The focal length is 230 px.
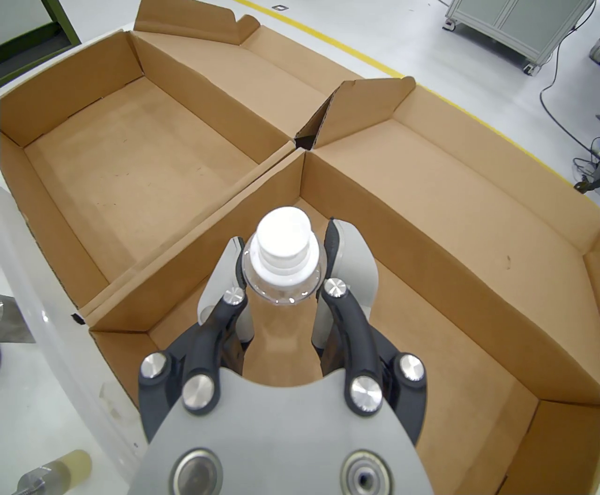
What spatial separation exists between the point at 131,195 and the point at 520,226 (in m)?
0.431

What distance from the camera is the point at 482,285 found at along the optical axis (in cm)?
15.9

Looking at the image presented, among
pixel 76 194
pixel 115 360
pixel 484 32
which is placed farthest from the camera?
pixel 484 32

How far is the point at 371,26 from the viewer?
1.634 meters

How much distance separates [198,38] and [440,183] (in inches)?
16.65

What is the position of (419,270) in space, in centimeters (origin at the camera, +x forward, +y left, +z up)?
(19.5, -11.3, -2.9)

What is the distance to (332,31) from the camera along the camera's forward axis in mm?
1553

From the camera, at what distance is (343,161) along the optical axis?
199 millimetres

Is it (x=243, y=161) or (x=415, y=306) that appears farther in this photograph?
(x=243, y=161)

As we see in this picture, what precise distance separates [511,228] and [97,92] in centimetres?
54.7

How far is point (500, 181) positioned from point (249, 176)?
1.050 feet

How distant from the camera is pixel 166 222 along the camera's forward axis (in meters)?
0.236

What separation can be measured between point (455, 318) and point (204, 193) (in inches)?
11.19

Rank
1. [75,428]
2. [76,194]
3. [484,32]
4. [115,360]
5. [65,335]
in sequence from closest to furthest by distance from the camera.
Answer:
[115,360] → [75,428] → [65,335] → [76,194] → [484,32]

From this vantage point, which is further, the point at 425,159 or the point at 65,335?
the point at 425,159

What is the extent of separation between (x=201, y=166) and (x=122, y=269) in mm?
139

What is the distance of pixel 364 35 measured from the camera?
1562 millimetres

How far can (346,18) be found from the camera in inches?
65.29

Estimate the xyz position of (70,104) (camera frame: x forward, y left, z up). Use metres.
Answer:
(0.285, 0.304, 0.184)

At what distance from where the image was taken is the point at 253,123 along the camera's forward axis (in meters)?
0.225

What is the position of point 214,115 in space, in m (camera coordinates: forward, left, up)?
(0.265, 0.093, 0.148)

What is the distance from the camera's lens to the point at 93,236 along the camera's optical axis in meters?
0.226

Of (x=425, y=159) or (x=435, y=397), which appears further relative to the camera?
(x=425, y=159)
